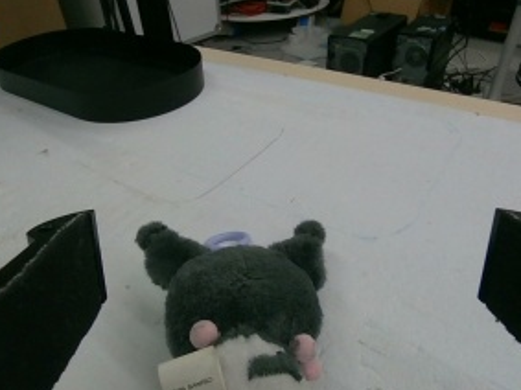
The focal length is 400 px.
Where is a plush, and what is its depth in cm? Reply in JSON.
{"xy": [242, 304], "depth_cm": 14.4}
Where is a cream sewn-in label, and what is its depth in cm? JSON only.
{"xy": [190, 374], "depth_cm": 11.6}
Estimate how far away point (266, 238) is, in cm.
24.1
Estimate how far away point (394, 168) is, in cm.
28.9
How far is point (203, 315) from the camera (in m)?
0.144
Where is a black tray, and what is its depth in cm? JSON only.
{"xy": [105, 76], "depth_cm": 47.8}
